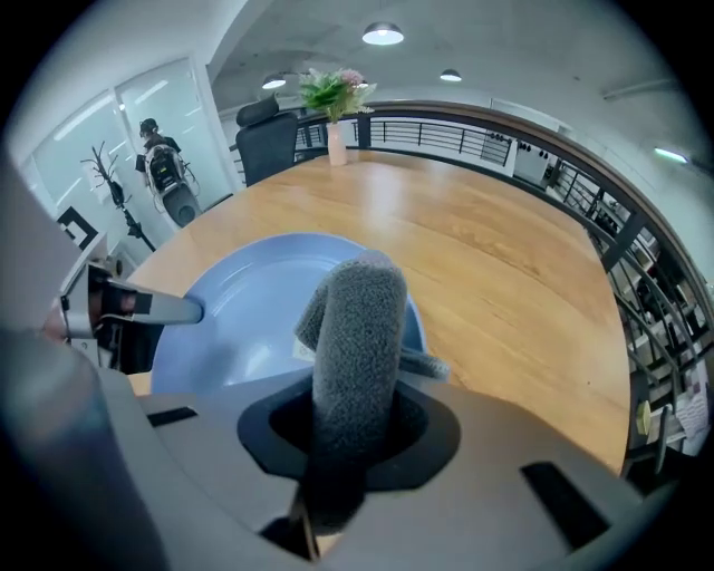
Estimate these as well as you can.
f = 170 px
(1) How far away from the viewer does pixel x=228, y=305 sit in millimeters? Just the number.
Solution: 165
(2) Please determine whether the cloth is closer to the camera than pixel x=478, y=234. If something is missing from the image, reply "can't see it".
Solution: yes
